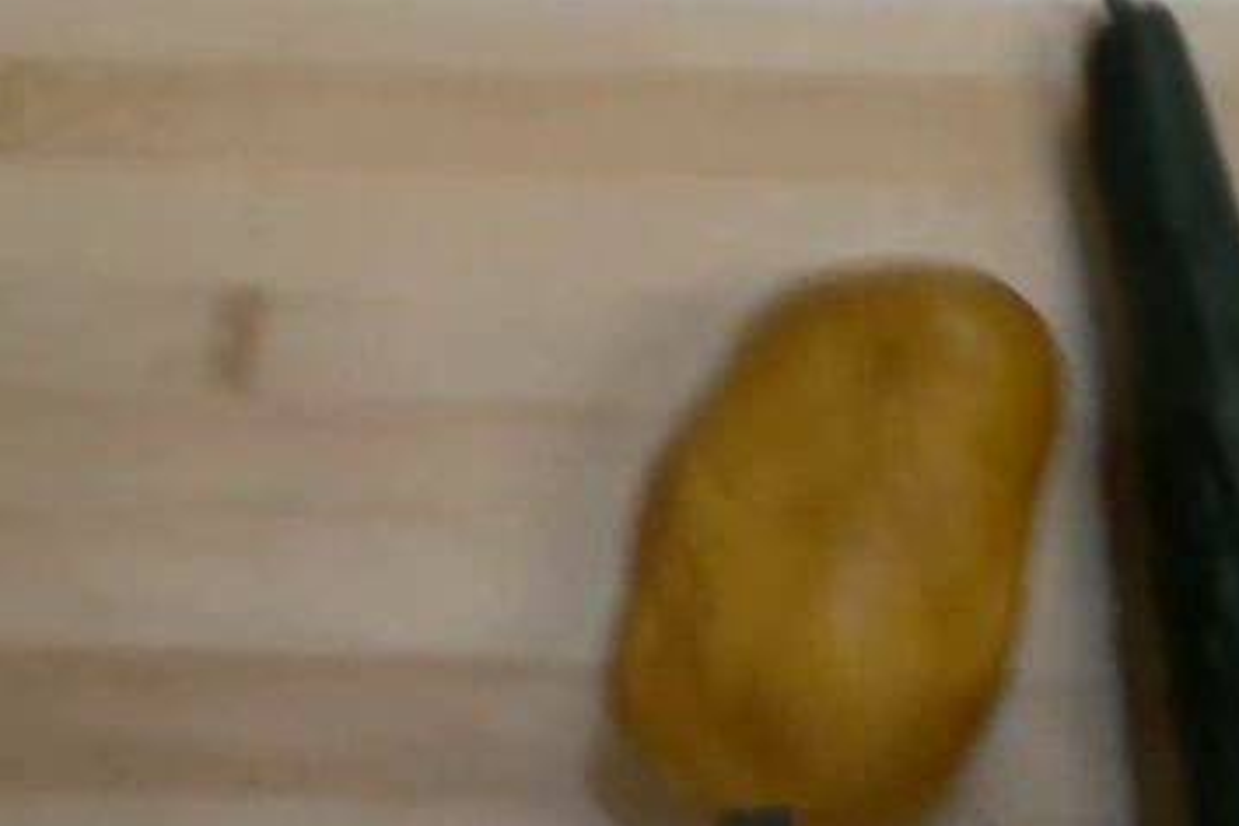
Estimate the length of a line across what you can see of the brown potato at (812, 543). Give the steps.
Actual size ≈ 5.8 cm
Edge pixels: (637, 509), (1028, 587)
Size in pixels = √((1028 - 637)² + (587 - 509)²) = 399 px
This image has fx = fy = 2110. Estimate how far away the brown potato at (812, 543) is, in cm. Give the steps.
Depth = focal length × actual size / size in pixels = 2110 × 5.8 / 399 = 30.7 cm
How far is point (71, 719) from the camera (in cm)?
33.9
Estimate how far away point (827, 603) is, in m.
0.287
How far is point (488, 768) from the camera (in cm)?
33.3
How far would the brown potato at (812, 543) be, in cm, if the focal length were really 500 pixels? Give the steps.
Depth = focal length × actual size / size in pixels = 500 × 5.8 / 399 = 7.3 cm
